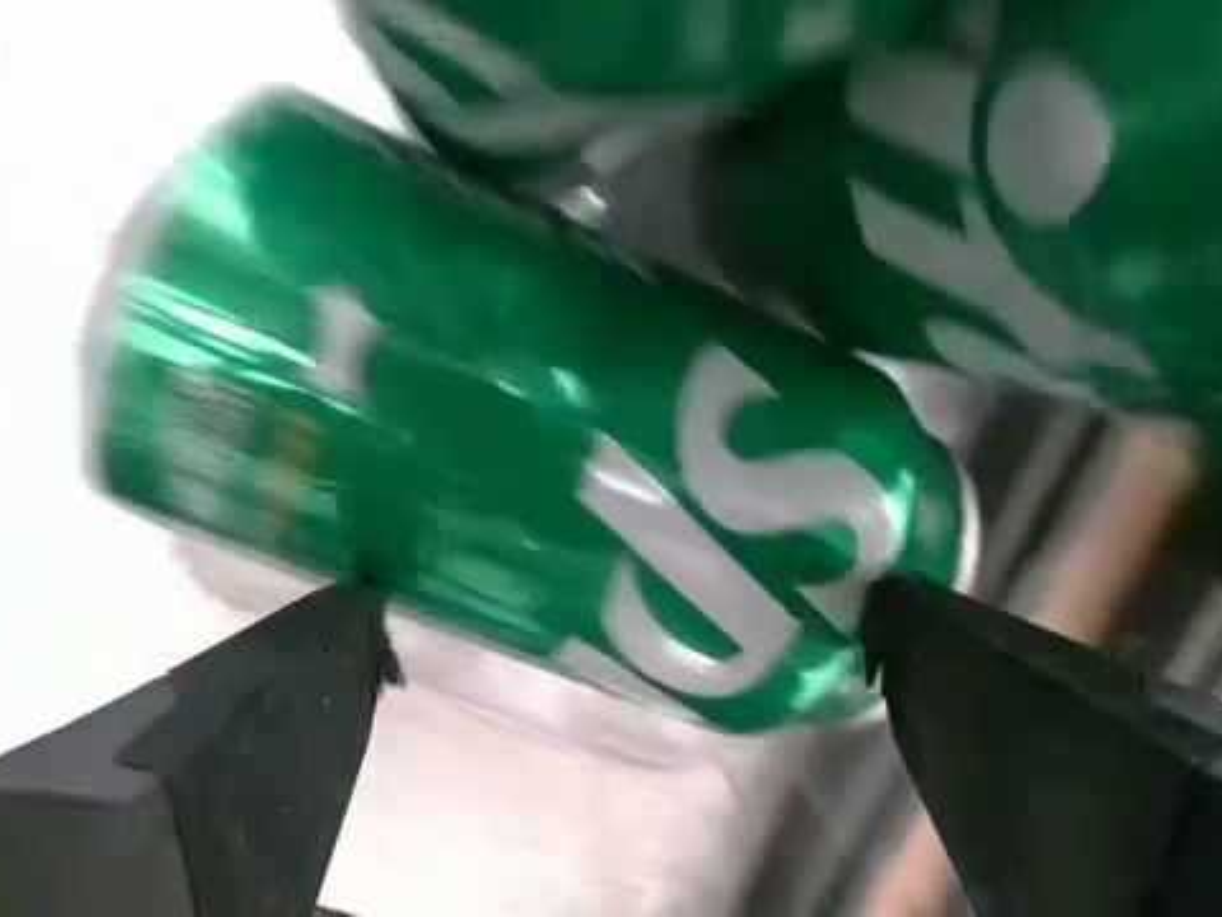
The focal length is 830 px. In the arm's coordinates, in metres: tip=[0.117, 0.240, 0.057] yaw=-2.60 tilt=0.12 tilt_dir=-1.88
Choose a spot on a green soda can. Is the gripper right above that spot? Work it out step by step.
Green soda can: pixel (464, 411)
Where the gripper would land: (635, 601)
Offset right in the picture: about -0.022 m
Offset up in the picture: about 0.028 m
Picture right, in the arm's axes = (cos(yaw), sin(yaw)) = (cos(-2.60), sin(-2.60)) = (-0.857, -0.516)
Picture up, in the arm's axes = (-sin(yaw), cos(yaw)) = (0.516, -0.857)
Move = offset right * picture right + offset up * picture up = -0.022 * (-0.857, -0.516) + 0.028 * (0.516, -0.857) = (0.033, -0.013) m
Goal = tip + move = (0.117, 0.240) + (0.033, -0.013) = (0.150, 0.227) m
Distance to move = sqrt(0.033^2 + (-0.013)^2) = 0.035 m
Lined up (within 0.02 m)? 0.035 >= 0.02, so no
